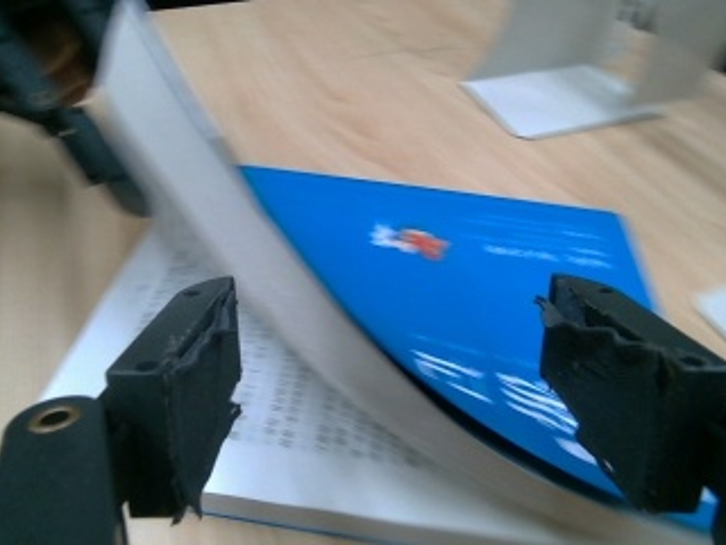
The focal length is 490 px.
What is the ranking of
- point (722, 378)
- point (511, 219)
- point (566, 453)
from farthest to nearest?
point (511, 219), point (566, 453), point (722, 378)

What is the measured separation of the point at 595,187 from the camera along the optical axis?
0.325 meters

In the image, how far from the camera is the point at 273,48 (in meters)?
0.432

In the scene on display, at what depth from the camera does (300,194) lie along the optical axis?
0.258m

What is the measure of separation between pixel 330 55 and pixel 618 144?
244 mm

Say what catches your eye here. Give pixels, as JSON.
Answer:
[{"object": "curved pages", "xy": [243, 253]}]

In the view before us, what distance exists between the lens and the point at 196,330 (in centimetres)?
7.9

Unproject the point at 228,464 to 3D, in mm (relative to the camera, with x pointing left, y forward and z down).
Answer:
(49, 176, 69)

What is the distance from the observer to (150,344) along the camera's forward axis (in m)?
0.073

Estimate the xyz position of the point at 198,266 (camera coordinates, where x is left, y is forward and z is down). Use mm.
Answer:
(80, 236, -3)

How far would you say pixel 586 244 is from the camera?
241 millimetres

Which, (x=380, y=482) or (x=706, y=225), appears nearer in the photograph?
(x=380, y=482)

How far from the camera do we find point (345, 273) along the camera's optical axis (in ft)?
0.718

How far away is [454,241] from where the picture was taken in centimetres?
23.6

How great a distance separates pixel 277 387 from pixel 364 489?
0.172ft

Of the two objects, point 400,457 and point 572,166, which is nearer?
point 400,457

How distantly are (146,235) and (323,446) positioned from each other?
14.4cm

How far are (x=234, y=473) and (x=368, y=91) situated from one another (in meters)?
0.309
